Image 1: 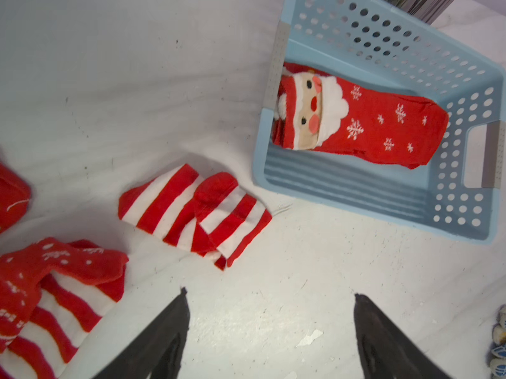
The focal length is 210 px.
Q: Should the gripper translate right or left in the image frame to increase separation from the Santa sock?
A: right
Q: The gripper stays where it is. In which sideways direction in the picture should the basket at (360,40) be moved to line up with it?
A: left
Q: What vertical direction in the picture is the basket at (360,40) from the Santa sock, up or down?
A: up
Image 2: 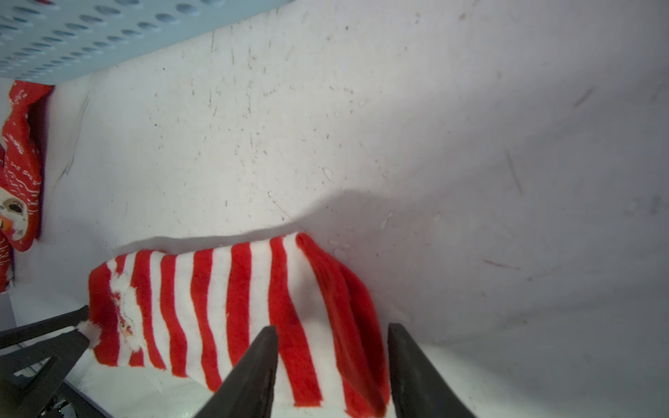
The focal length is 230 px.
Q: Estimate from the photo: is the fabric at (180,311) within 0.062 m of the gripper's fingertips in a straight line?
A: no
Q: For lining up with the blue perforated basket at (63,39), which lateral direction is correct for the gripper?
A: left
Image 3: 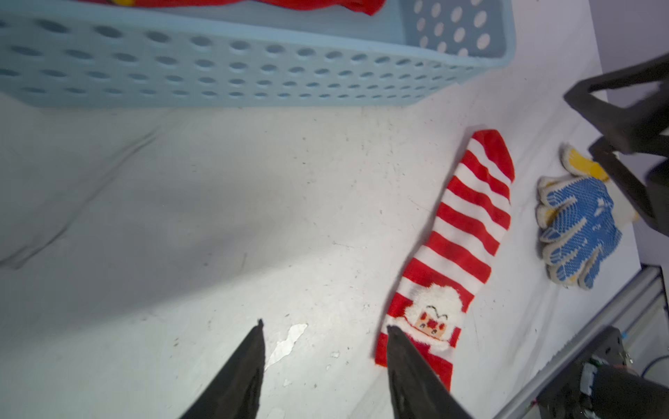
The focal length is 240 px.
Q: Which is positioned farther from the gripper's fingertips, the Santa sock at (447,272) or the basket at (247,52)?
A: the Santa sock
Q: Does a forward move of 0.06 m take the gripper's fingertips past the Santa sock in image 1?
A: no
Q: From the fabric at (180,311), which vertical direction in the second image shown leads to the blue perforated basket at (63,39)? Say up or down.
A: up
